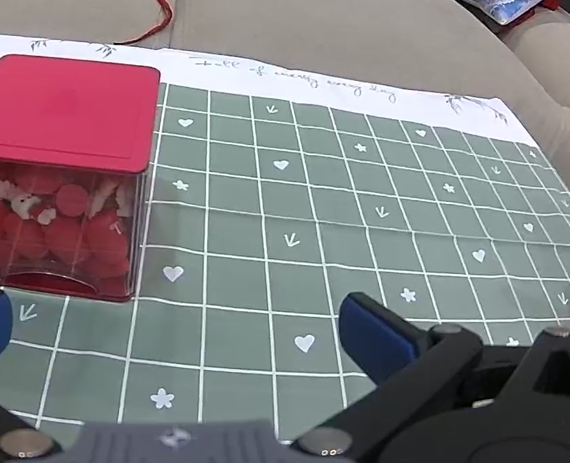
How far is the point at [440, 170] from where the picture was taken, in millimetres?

561

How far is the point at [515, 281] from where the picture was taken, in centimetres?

45.9

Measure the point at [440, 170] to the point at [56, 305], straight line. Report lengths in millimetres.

427

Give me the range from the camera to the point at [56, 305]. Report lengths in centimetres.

31.9

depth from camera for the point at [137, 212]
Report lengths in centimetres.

28.7

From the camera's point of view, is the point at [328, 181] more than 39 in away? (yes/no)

no

